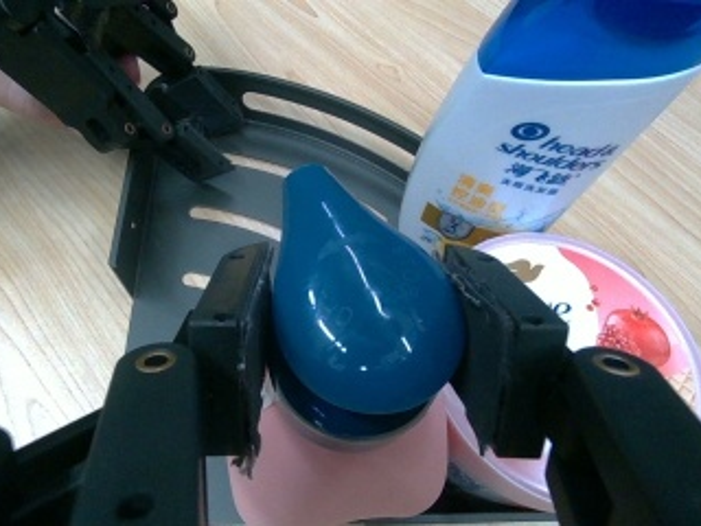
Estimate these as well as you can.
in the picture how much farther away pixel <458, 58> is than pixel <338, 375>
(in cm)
25.9
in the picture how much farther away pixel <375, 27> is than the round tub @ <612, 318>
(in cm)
17.5
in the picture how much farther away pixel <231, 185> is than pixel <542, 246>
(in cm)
7.8
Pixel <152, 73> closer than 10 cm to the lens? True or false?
false
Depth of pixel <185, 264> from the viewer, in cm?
23.9
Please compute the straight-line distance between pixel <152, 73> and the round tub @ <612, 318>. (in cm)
28.7
